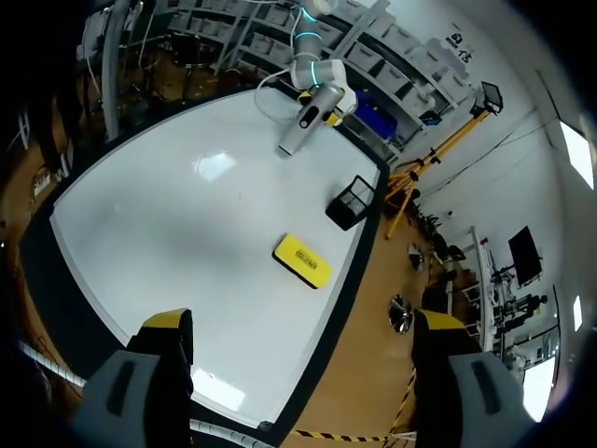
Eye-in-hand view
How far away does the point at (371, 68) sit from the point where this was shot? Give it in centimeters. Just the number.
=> 130.7
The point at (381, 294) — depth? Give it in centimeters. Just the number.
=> 151.6
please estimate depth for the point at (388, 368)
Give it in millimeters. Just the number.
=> 1197
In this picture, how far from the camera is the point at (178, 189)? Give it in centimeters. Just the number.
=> 31.3
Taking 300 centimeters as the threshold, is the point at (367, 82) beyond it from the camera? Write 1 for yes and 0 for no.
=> 0
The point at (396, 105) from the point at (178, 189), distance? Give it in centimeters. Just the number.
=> 224.1
